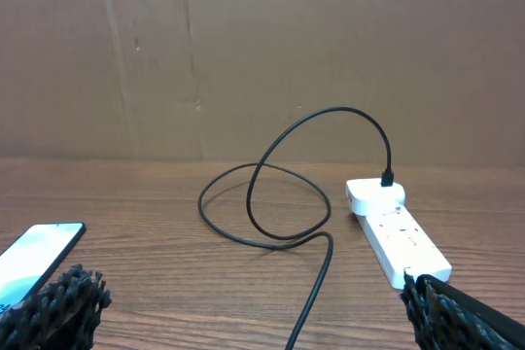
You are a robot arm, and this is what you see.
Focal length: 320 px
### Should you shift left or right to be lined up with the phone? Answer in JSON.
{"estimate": "left"}

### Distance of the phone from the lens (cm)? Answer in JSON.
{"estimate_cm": 35}

